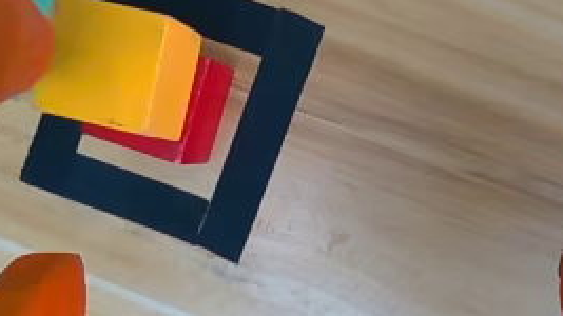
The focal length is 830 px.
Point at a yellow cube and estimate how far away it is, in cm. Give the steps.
Location: (125, 60)
Edge pixels: (105, 124), (132, 7)
Size in pixels = √((132 − 105)² + (124 − 7)²) = 120 px
Physical size ≈ 3.8 cm
Depth = focal length × physical size / size in pixels = 830 × 3.8 / 120 = 26.3 cm
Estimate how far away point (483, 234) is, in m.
0.327
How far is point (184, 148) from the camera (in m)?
0.305
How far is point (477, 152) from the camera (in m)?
0.324
